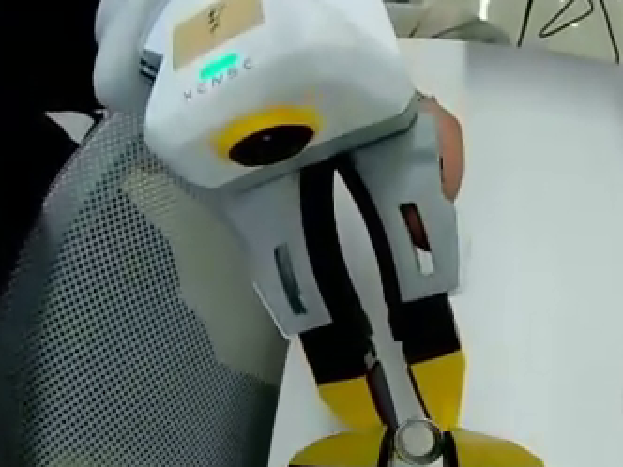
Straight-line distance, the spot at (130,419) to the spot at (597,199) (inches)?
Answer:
15.0
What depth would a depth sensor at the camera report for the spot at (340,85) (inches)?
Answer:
3.5
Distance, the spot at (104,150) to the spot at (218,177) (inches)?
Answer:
4.7
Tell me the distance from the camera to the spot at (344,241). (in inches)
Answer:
12.2
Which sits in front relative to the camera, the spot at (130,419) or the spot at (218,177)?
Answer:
spot at (218,177)
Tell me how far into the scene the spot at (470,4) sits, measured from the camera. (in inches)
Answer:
70.9
